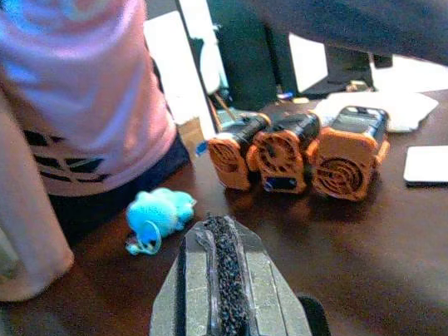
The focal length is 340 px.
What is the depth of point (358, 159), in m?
0.361
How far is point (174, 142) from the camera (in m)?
0.663
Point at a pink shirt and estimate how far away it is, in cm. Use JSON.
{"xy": [76, 86], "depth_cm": 44.2}
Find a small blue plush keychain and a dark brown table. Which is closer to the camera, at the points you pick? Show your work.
Small blue plush keychain: at (158, 214), depth ≈ 45.4 cm
Dark brown table: at (382, 244), depth ≈ 32.6 cm
Depths: 32.6 < 45.4
Closer: dark brown table
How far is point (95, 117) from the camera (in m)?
0.494
